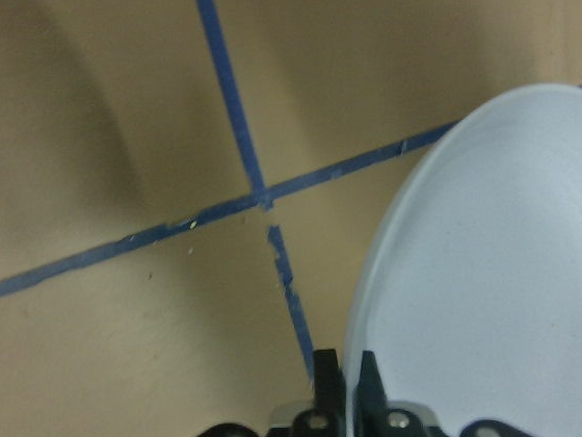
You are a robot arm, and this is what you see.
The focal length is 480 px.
> I'd like the distance from the camera to the surface at <234, 428>.
(A) 0.185 m
(B) 0.111 m
(C) 0.067 m
B
> Not the pixel distance, the real one: how far is the surface at <154, 54> from the surface at <380, 61>?
(A) 0.143 m
(B) 0.307 m
A
> From this vantage point, how far off is the surface at <109, 149>?
(A) 0.510 m
(B) 0.289 m
(C) 0.901 m
(D) 1.592 m
B
> i need the depth for the surface at <547, 194>
(A) 0.423 m
(B) 0.221 m
B
> How far is the surface at <222, 5> away from the surface at <547, 194>?
(A) 0.203 m
(B) 0.307 m
A
